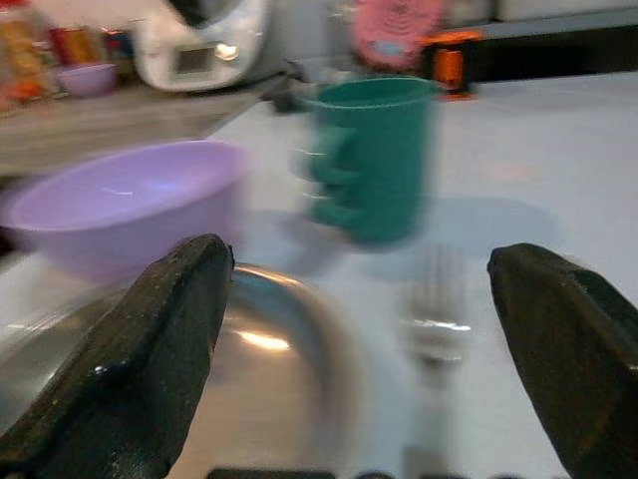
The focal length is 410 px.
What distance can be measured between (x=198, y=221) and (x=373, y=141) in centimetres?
10.4

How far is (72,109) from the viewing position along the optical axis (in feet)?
2.84

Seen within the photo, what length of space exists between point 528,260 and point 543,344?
0.02 m

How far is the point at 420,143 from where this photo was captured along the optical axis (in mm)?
230

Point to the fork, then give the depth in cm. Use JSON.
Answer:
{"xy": [436, 324], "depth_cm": 19.6}

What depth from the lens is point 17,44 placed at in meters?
1.06

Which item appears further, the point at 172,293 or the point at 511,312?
the point at 511,312

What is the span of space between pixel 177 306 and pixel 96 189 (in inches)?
10.25

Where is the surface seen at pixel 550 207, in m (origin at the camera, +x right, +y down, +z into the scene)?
(0.168, -0.019, 0.294)

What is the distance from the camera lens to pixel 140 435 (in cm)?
6.1

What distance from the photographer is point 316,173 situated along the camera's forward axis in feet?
0.72

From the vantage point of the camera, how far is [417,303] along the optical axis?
0.22 metres

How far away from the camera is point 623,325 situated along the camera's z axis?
62mm

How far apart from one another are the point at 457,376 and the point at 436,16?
0.57 metres

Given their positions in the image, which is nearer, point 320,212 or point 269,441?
point 269,441

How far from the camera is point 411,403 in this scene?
16.8cm

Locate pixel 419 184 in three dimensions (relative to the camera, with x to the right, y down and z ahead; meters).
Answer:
(0.061, -0.030, 0.246)

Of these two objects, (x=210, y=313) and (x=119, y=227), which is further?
(x=119, y=227)
